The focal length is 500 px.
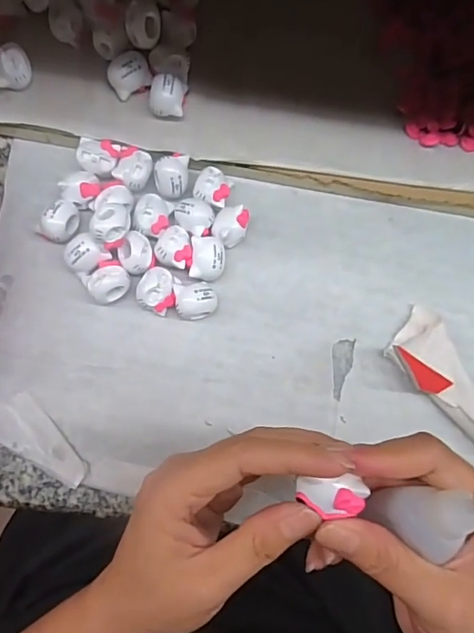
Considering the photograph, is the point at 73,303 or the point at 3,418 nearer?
the point at 3,418

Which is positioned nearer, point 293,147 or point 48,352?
point 48,352

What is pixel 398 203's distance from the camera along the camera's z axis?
338mm

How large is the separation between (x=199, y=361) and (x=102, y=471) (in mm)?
85

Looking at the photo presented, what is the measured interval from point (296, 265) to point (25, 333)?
0.173 m

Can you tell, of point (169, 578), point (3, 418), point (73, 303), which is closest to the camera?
point (169, 578)

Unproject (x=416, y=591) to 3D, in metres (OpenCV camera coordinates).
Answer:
(0.066, 0.101, 0.182)

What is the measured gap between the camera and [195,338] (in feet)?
1.002

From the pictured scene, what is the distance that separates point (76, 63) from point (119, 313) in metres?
0.168

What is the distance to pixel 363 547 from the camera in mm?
185

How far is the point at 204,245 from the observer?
0.300 meters

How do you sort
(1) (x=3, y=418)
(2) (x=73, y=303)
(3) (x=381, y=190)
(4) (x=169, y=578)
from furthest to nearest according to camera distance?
(3) (x=381, y=190), (2) (x=73, y=303), (1) (x=3, y=418), (4) (x=169, y=578)

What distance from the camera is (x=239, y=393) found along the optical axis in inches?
11.78

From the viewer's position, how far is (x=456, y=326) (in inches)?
12.93

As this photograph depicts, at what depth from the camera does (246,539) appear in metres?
0.188

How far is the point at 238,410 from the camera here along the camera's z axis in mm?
296

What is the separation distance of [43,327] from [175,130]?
5.88 inches

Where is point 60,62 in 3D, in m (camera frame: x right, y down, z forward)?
(-0.116, -0.165, 0.327)

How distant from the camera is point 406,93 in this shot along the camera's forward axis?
1.142 feet

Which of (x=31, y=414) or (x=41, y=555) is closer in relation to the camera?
(x=31, y=414)

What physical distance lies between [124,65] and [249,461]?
254 millimetres

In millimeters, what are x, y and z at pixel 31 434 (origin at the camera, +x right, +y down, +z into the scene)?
(-116, 66, 273)

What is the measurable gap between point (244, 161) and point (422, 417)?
0.195 m
